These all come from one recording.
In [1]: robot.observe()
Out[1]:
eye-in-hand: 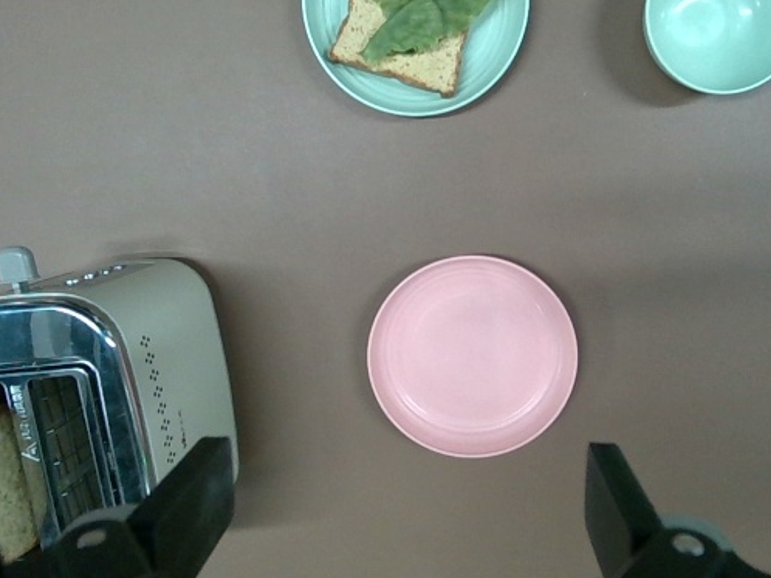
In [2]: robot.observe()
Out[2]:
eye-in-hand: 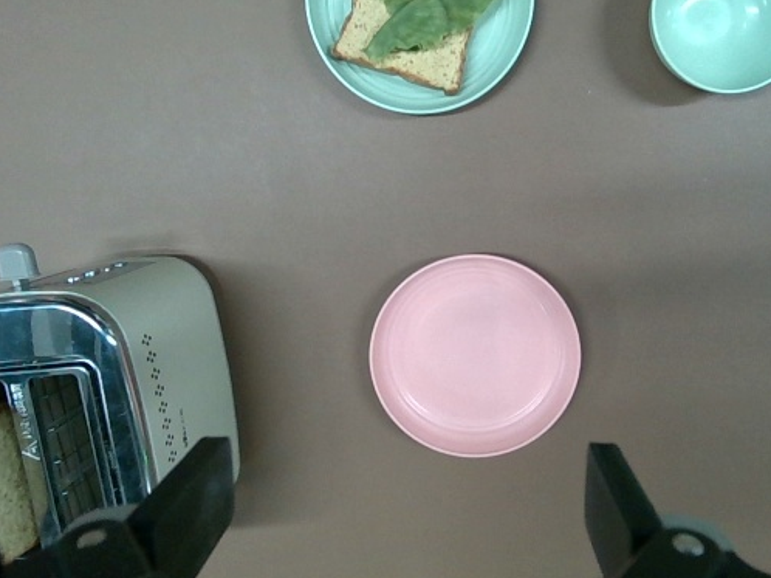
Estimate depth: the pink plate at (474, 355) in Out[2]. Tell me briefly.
Around 23.0 inches.

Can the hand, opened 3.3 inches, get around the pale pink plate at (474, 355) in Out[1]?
Nope.

